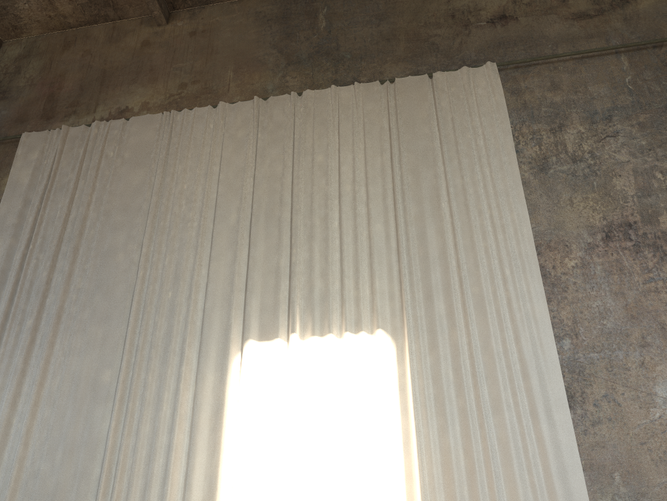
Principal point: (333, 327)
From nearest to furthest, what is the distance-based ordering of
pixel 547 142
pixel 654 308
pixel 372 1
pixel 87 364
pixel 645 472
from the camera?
pixel 645 472 < pixel 654 308 < pixel 87 364 < pixel 547 142 < pixel 372 1

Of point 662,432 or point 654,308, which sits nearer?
point 662,432

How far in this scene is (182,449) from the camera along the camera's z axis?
21.4 ft

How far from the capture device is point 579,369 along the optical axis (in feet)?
20.6

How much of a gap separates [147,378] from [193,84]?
541cm

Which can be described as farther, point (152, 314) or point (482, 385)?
point (152, 314)

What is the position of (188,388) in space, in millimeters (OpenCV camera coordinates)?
(-1736, 723, 6856)

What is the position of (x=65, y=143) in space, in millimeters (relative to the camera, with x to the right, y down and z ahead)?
(-4320, -2964, 9225)

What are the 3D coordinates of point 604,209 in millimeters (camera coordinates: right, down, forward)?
(3381, -1476, 7152)

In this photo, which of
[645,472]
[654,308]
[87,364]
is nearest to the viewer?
[645,472]

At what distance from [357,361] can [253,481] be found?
1766 mm

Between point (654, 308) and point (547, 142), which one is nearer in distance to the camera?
point (654, 308)

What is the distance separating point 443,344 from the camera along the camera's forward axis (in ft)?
21.4

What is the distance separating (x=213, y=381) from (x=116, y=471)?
4.76ft

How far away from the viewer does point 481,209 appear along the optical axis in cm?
724

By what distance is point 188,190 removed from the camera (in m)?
8.29

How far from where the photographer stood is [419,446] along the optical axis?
5.94 m

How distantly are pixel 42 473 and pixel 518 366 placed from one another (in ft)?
18.2

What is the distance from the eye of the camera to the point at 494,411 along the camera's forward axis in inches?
240

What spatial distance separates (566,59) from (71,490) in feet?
29.0

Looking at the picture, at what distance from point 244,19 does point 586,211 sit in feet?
22.7

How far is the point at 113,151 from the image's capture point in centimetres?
894

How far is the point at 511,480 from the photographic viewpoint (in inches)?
224
